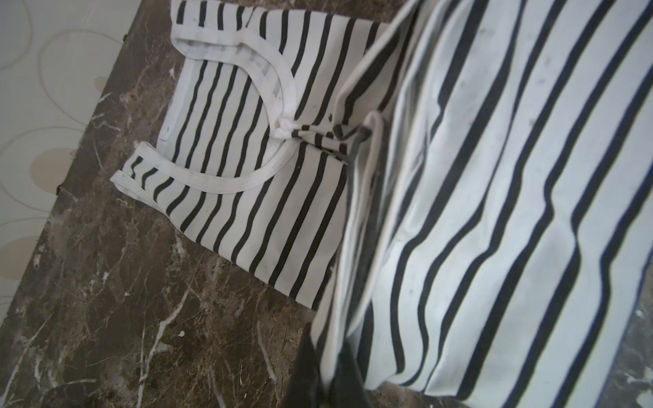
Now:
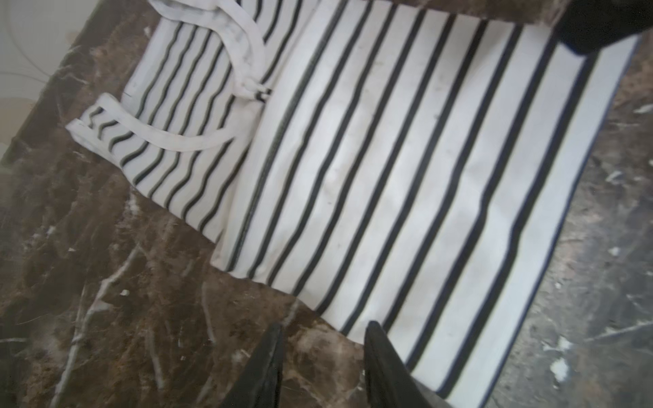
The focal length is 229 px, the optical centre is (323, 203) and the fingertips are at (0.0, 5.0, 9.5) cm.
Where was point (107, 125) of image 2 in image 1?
[148, 174]
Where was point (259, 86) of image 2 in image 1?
[294, 124]
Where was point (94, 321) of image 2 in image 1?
[156, 361]
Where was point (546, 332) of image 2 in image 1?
[629, 362]
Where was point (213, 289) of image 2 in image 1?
[268, 328]
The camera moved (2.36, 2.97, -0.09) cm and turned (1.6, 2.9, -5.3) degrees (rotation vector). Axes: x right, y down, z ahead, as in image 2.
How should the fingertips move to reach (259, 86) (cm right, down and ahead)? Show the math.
Same point in image 1: (294, 124)
Lens distortion: small
Corrected for the turn = (294, 124) rotated by (-1.6, -2.9, 5.3) degrees = (290, 128)
Disparity in y = 128 - 86 = 42 px
Pixels from centre = 128 - 203 = -75 px
Depth = (focal length * move down - pixels from centre * move ahead) / disparity = (229 * 2.97 - (-75) * (-0.09)) / 42 = (680.13 - 6.75) / 42 = 673.38 / 42 = 16.0 cm
Right of the camera ≈ -4.5 cm
Down from the camera ≈ -7.7 cm
From the fingertips = (right, down, depth) - fingertips = (-4.5, -7.7, 16.0) - (0.0, 5.0, 9.5) = (-4.5, -12.7, 6.5) cm
Between the fingers? no
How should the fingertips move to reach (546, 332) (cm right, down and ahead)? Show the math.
Same point in image 1: (629, 362)
Lens distortion: small
Corrected for the turn = (629, 362) rotated by (-1.6, -2.9, 5.3) degrees = (589, 388)
Disparity in y = 388 - 332 = 56 px
Pixels from centre = 388 - 203 = 185 px
Depth = (focal length * move down - pixels from centre * move ahead) / disparity = (229 * 2.97 - 185 * (-0.09)) / 56 = (680.13 - (-16.65)) / 56 = 696.78 / 56 = 12.4 cm
Right of the camera ≈ 12.2 cm
Down from the camera ≈ 6.5 cm
From the fingertips = (right, down, depth) - fingertips = (12.2, 6.5, 12.4) - (0.0, 5.0, 9.5) = (12.2, 1.5, 2.9) cm
Between the fingers? no
